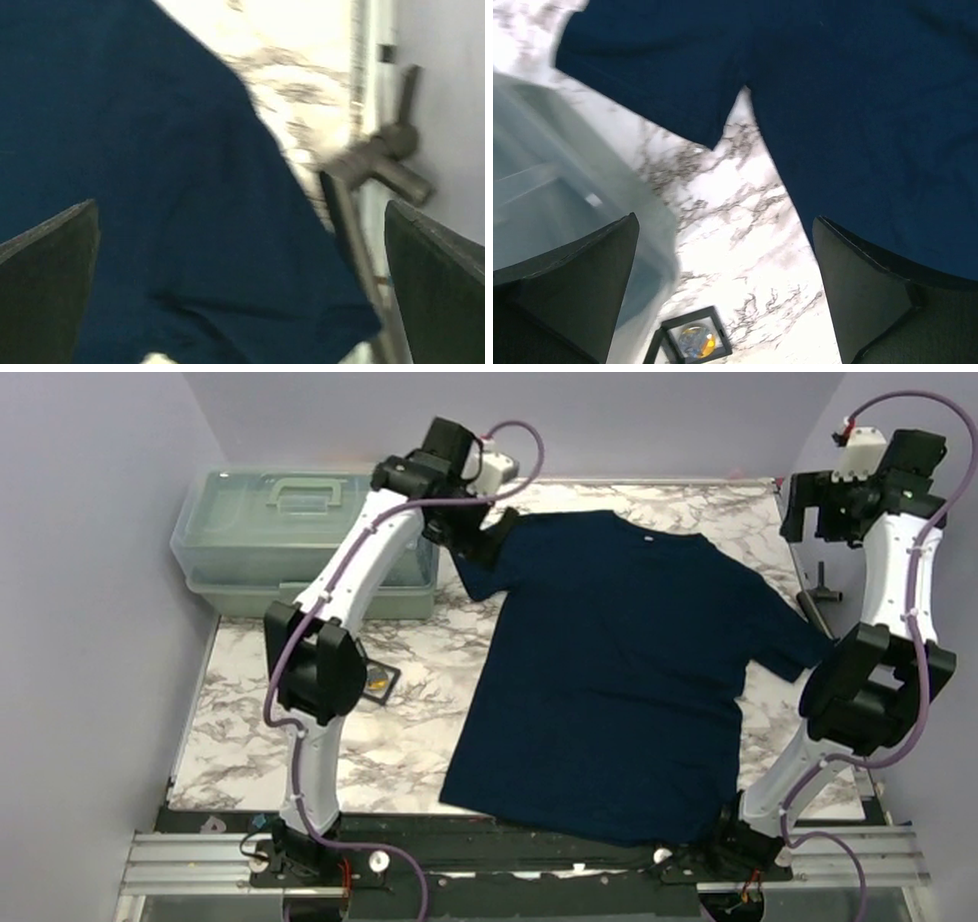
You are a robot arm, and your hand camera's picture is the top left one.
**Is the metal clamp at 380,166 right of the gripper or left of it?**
Right.

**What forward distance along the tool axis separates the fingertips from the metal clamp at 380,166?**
124 mm.

